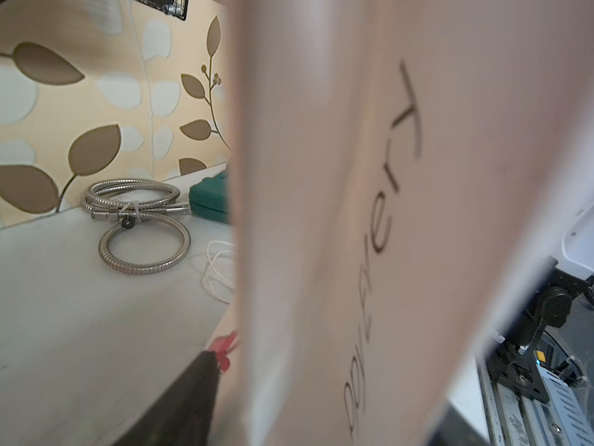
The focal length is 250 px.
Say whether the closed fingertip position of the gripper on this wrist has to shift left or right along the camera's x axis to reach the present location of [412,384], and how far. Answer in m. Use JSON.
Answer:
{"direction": "right", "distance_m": 0.031}

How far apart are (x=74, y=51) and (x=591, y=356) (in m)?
0.979

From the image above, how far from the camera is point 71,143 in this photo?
452 millimetres

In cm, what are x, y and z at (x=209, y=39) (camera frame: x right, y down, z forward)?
(-21.6, -42.7, 62.4)

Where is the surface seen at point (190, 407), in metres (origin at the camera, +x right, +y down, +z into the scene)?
(-0.031, 0.050, 0.073)

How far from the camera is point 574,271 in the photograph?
1.010 ft

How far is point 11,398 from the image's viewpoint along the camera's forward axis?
22.9 cm

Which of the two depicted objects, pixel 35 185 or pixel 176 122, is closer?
pixel 35 185

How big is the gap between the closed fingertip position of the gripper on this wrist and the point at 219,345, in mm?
125

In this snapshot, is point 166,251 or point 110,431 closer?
point 110,431

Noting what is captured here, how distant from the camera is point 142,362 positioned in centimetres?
27.2

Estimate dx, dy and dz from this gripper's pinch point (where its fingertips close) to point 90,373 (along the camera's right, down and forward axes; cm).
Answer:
(-21.0, 9.1, 16.0)

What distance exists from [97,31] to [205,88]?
25.5 cm

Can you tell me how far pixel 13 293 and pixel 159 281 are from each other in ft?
0.510

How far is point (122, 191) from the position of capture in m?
0.533

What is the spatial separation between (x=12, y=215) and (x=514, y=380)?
788mm

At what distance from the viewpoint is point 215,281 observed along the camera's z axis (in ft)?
1.261

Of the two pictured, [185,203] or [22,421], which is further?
[185,203]

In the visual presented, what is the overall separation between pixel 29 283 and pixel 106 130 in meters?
0.295

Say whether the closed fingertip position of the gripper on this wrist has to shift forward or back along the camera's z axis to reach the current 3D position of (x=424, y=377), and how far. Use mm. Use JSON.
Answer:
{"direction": "back", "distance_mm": 48}

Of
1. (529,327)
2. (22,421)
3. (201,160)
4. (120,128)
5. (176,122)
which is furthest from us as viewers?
(201,160)

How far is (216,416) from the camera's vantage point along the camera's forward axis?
155 millimetres

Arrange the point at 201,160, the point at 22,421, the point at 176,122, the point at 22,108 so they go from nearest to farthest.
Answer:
the point at 22,421 < the point at 22,108 < the point at 176,122 < the point at 201,160

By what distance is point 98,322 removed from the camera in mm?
300

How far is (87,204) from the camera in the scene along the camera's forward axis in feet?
1.487

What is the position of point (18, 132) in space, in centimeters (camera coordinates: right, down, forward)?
(-42.2, -12.9, 38.8)

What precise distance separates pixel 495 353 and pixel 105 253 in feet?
1.950
